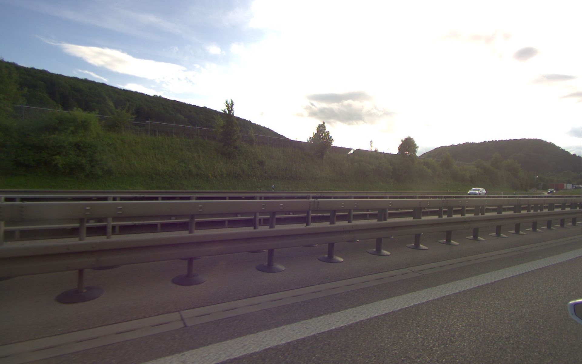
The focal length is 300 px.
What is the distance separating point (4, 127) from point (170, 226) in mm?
25201

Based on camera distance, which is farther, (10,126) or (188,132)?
(188,132)

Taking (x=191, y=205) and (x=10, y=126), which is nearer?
(x=191, y=205)

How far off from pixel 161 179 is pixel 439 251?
25401mm

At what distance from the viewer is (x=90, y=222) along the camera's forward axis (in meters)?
4.88

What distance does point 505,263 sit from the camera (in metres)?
5.82

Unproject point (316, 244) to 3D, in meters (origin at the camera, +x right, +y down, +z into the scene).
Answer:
(0.51, 1.30, 6.65)

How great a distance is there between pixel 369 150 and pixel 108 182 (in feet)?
133

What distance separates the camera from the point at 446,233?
25.9 feet

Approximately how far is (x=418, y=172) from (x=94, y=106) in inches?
2087

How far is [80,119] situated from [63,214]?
26185 mm

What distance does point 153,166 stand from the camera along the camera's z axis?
1074 inches

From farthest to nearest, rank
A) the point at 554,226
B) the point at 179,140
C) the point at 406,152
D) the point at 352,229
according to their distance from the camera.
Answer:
the point at 406,152, the point at 179,140, the point at 554,226, the point at 352,229

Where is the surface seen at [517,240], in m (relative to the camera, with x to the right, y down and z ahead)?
(6.13, 1.49, 8.16)

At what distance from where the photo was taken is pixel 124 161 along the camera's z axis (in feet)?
86.2

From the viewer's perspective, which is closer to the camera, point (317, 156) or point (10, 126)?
point (10, 126)

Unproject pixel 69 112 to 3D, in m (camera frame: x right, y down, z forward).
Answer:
(-18.19, -5.57, 24.23)

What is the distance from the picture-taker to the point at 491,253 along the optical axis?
677cm

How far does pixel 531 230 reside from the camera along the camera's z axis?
984 centimetres

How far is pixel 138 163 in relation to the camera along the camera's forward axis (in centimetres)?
2679

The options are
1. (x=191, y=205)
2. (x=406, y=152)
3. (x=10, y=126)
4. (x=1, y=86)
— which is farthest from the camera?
(x=406, y=152)

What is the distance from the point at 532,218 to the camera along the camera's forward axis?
10836 millimetres

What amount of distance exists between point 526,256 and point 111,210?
7.91 metres
